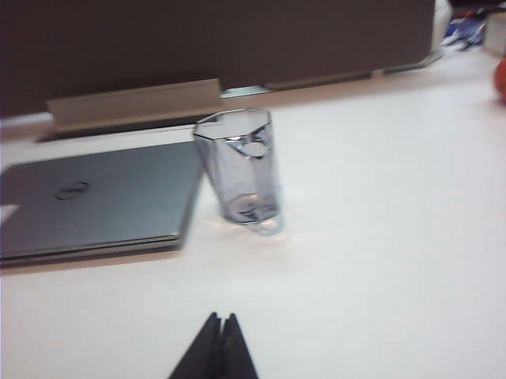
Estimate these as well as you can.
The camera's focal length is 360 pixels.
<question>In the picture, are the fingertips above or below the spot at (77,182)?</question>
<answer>The fingertips appear below the spot at (77,182) in the picture.</answer>
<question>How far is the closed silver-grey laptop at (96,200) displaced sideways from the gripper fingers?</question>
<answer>The TCP must translate sideways to align with the closed silver-grey laptop at (96,200), by 191 mm to the left.</answer>
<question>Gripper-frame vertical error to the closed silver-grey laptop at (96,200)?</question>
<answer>The up/down move of the end effector in its own frame that lines it up with the closed silver-grey laptop at (96,200) is 157 mm down.</answer>
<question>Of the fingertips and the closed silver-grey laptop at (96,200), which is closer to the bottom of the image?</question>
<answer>The fingertips are closer to the bottom edge than the closed silver-grey laptop at (96,200).</answer>
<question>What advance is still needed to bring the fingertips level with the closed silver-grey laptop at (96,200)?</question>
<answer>The gripper's remaining advance to be level with the closed silver-grey laptop at (96,200) is 296 mm.</answer>
